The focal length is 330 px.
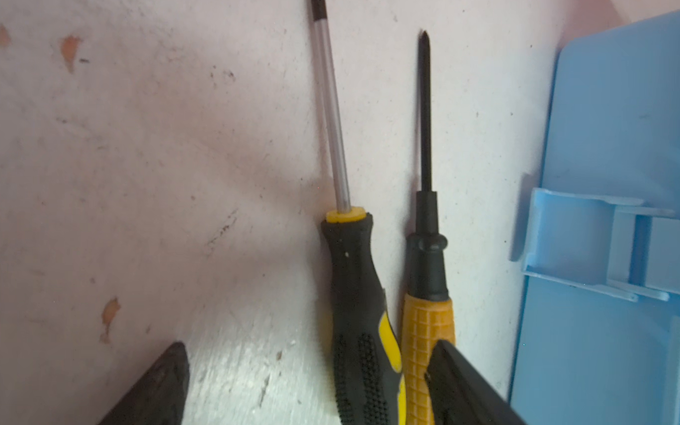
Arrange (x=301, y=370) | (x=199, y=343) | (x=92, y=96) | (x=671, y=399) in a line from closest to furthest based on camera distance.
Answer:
(x=92, y=96), (x=199, y=343), (x=301, y=370), (x=671, y=399)

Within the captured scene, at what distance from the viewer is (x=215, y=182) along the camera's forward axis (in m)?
0.10

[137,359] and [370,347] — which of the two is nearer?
[137,359]

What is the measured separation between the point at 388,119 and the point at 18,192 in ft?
0.40

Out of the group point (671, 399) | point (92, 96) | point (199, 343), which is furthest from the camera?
point (671, 399)

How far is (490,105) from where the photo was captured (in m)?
0.19

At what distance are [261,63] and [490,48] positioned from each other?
0.14 m

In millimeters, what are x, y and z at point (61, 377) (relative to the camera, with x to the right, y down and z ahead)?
(-69, 38, 81)

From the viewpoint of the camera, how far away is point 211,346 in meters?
0.10

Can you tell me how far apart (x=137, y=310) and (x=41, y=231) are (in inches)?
1.19

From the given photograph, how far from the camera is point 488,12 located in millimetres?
177

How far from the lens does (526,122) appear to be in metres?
0.21

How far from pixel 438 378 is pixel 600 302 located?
146 mm

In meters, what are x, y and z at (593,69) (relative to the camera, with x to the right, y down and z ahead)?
(0.150, -0.081, 0.207)

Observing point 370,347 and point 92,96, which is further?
point 370,347

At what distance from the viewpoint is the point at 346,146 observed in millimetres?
128

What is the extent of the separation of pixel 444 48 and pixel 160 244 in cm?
14.6

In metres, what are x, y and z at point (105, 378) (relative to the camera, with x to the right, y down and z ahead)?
(-0.062, 0.041, 0.087)

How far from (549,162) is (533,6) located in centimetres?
9.1

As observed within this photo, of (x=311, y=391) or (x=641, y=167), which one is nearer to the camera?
(x=311, y=391)

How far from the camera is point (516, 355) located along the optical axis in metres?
0.23

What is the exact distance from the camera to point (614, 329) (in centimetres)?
19.1

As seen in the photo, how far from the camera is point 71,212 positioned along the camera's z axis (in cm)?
7.7
